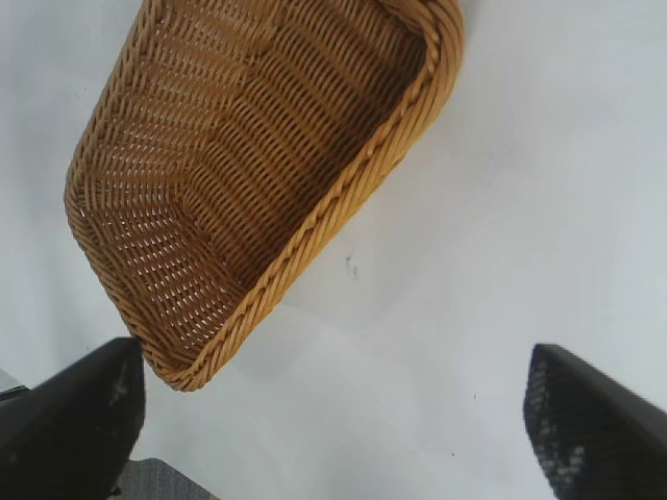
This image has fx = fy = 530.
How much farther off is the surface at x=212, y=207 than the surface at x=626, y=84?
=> 0.140 m.
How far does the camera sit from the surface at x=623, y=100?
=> Approximately 0.264 m.
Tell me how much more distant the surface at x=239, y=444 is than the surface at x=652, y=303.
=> Something like 0.164 m.
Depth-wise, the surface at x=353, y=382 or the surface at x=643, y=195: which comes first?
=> It's the surface at x=643, y=195.
